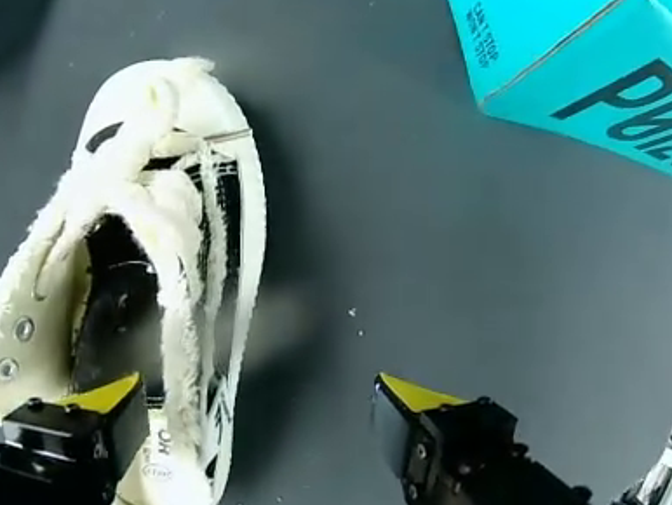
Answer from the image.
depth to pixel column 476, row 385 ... 0.218 m.
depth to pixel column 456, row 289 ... 0.217 m.
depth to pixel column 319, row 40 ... 0.207 m.
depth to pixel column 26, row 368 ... 0.100 m.
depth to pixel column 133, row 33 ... 0.185 m.
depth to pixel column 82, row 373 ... 0.115 m.
